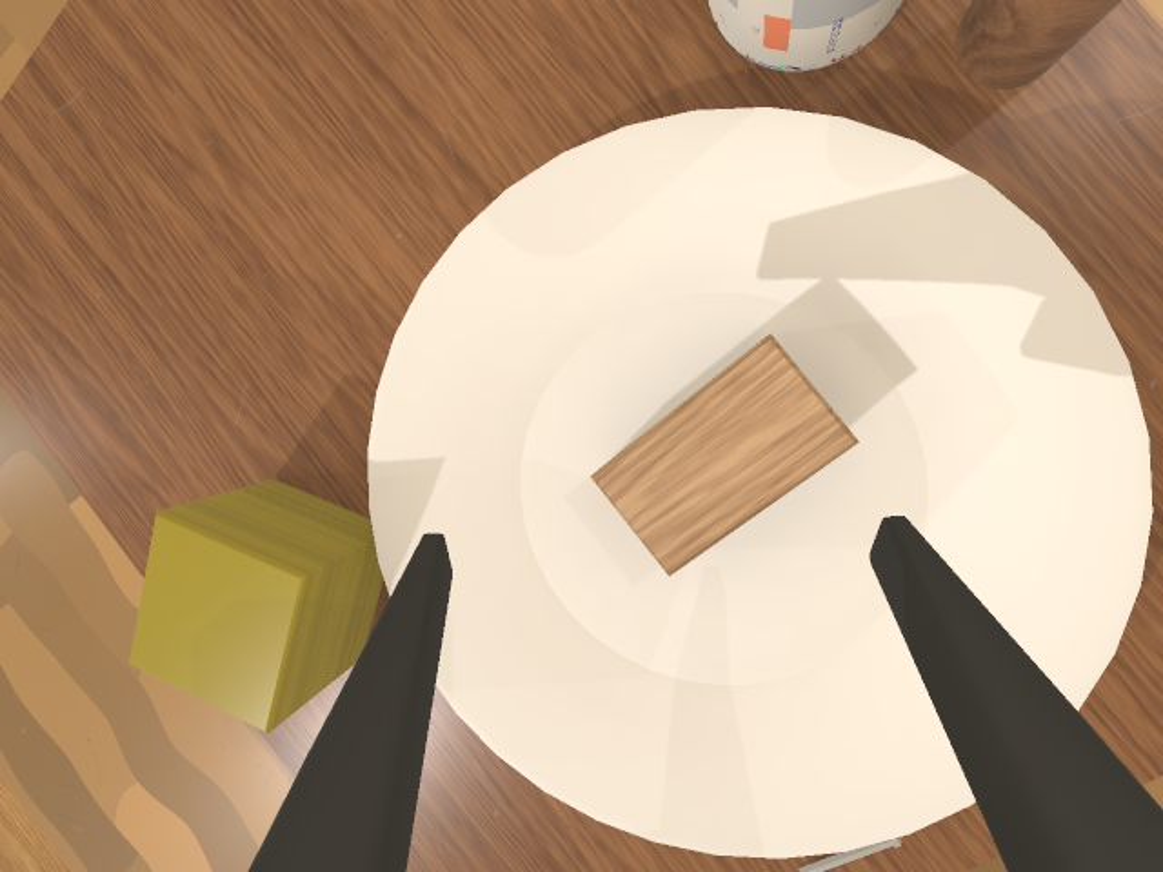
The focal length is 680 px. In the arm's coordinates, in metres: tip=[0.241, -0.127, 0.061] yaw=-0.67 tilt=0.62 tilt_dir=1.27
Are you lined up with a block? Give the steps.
Block: pixel (724, 456)
Spot straight below the gripper: (686, 490)
Offset right in the picture ≈ 0.010 m
Offset up in the picture ≈ 0.009 m
Picture right, in the arm's axes = (cos(yaw), sin(yaw)) = (cos(-0.67), sin(-0.67)) = (0.784, -0.621)
Picture up, in the arm's axes = (-sin(yaw), cos(yaw)) = (0.621, 0.784)
Move = offset right · picture right + offset up · picture up = 0.010 · (0.784, -0.621) + 0.009 · (0.621, 0.784) = (0.013, 0.001) m
New position = tip + move = (0.241, -0.127) + (0.013, 0.001) = (0.254, -0.126) m
Length of the move = √(0.013² + 0.001²) = 0.013 m
Lined up (within 0.02 m)? 0.013 < 0.02, so yes
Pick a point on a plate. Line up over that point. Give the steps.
Plate: pixel (791, 607)
Spot straight below the gripper: (686, 490)
Offset right in the picture ≈ 0.028 m
Offset up in the picture ≈ -0.040 m
Picture right, in the arm's axes = (cos(yaw), sin(yaw)) = (cos(-0.67), sin(-0.67)) = (0.784, -0.621)
Picture up, in the arm's axes = (-sin(yaw), cos(yaw)) = (0.621, 0.784)
Move = offset right · picture right + offset up · picture up = 0.028 · (0.784, -0.621) + (-0.040) · (0.621, 0.784) = (-0.003, -0.049) m
New position = tip + move = (0.241, -0.127) + (-0.003, -0.049) = (0.238, -0.176) m
Length of the move = √((-0.003)² + (-0.049)²) = 0.049 m
Lined up before moving (within 0.02 m)? 0.049 ≥ 0.02, so no
